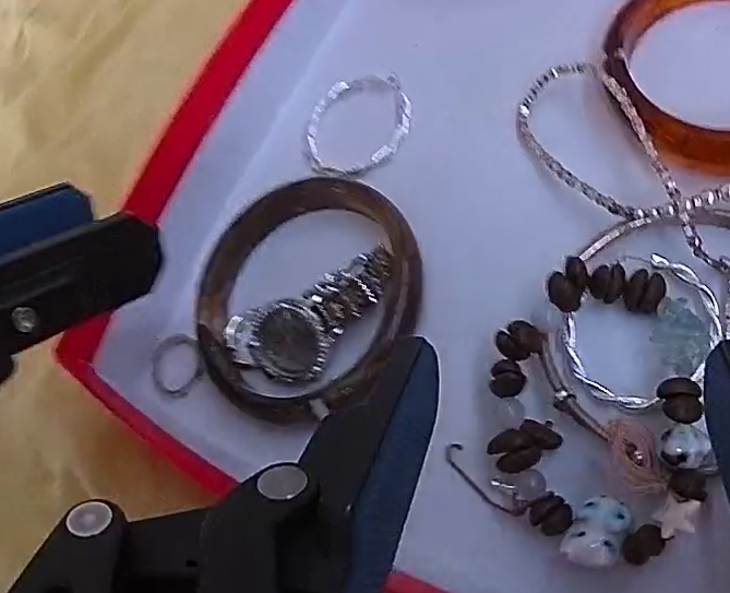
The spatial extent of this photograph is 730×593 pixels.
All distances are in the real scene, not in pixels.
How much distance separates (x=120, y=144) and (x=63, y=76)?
4.00 inches

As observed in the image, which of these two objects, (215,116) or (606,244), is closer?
(606,244)

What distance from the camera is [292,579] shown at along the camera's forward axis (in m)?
0.074

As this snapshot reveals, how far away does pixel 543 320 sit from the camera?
0.550 ft

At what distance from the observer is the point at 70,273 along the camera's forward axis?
5.37 inches

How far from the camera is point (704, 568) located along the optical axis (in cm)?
12.7

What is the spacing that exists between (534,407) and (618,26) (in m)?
0.116

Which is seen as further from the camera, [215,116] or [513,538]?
[215,116]

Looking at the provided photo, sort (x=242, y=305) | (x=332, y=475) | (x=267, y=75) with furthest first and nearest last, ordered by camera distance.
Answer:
(x=267, y=75)
(x=242, y=305)
(x=332, y=475)

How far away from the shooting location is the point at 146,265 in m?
0.149

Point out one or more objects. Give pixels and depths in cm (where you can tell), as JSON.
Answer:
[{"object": "dark brown bangle", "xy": [228, 248]}, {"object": "amber bangle", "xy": [728, 138]}, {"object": "small ring", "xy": [175, 364]}, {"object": "metal wristwatch", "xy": [295, 334], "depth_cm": 19.3}, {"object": "thin silver hoop", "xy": [324, 118]}]

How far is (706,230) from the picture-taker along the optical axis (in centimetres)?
15.5

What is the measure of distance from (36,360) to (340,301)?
0.467 feet

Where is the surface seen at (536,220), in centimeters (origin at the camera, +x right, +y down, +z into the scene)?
(4.7, -2.1, 18.0)

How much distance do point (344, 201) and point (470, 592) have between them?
120 millimetres

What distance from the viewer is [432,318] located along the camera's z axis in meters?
0.182

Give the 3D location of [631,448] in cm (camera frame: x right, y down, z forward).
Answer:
(5.9, 3.7, 14.4)

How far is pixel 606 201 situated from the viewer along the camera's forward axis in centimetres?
16.8
